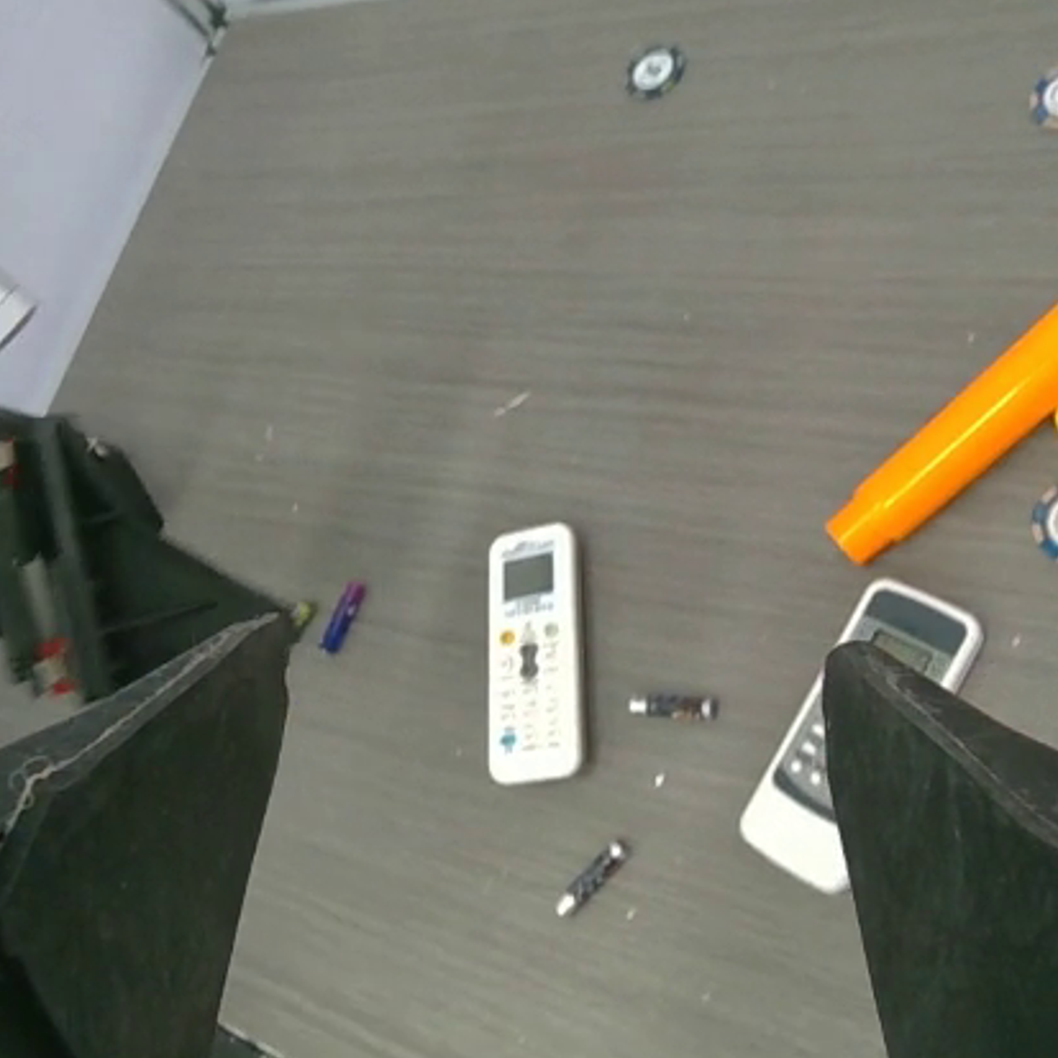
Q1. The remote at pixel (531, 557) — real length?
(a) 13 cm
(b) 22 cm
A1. a

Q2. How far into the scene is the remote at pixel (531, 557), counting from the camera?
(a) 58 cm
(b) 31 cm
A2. a

